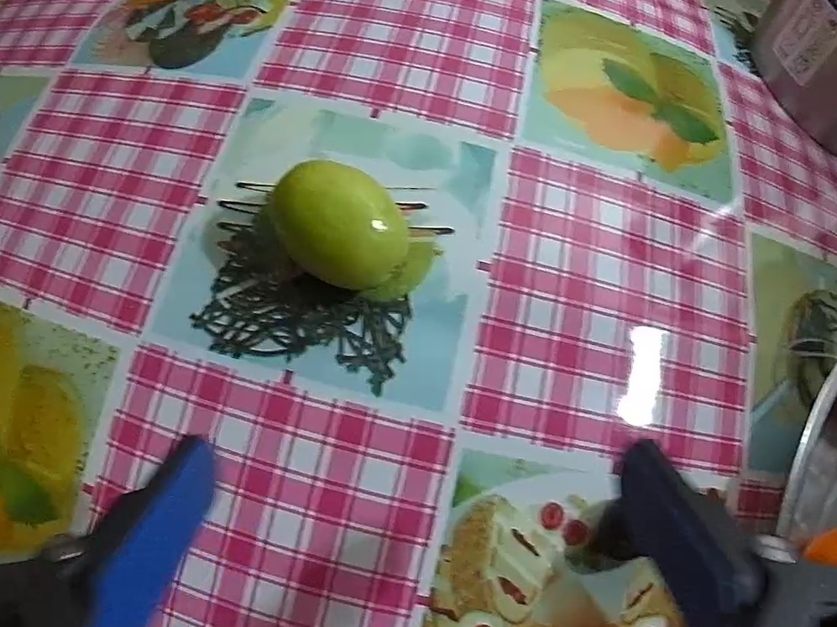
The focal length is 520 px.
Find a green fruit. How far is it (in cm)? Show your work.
Location: (336, 221)
Endpoints: (286, 172), (390, 276)
Span in pixels = sqrt((390 - 286)**2 + (276 - 172)**2) = 147 px
Physical span ~ 5.0 cm
Distance from the camera = focal length * physical span / span in pixels = 520 * 5.0 / 147 = 17.7 cm
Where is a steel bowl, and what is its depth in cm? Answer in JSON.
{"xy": [830, 490], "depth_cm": 17.1}
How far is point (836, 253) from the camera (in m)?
0.217
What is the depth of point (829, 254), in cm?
21.6
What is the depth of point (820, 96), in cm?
22.7
